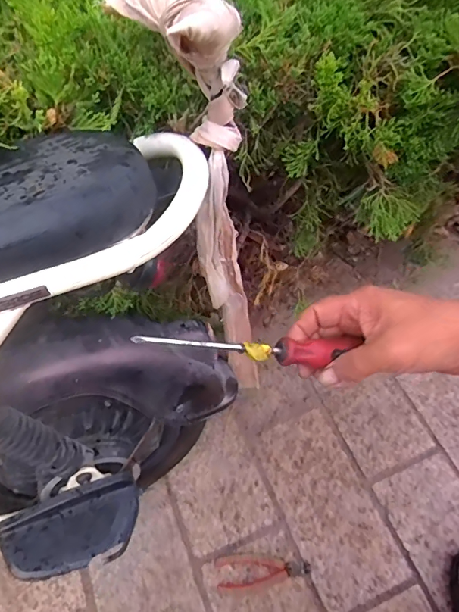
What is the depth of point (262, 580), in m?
0.679
